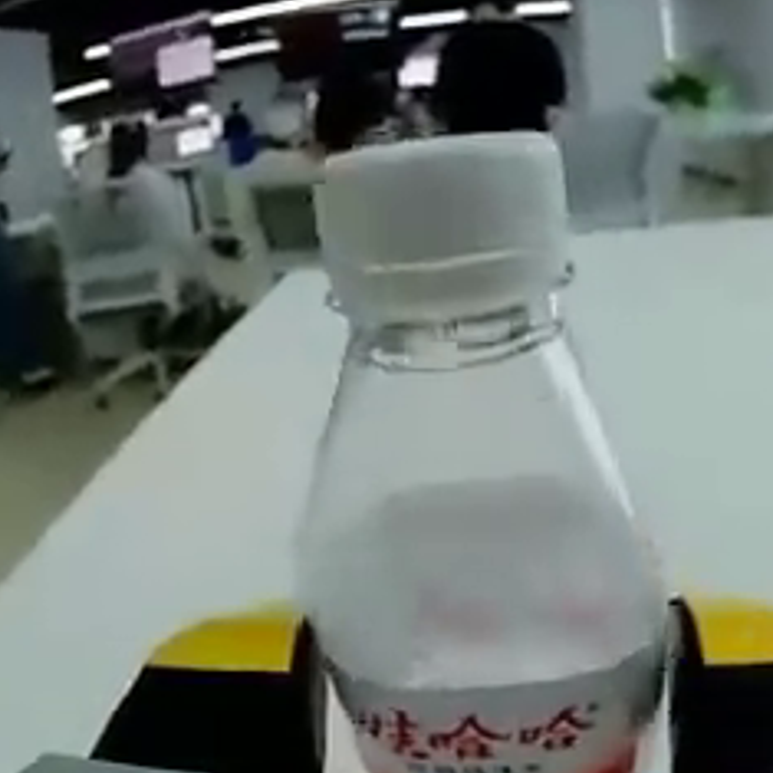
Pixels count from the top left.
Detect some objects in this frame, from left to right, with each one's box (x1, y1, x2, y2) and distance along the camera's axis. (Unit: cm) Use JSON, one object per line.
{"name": "white office chair", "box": [56, 181, 184, 408], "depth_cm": 246.6}
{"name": "white office chair", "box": [556, 109, 661, 234], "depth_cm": 198.6}
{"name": "green potted plant", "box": [648, 62, 727, 112], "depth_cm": 337.9}

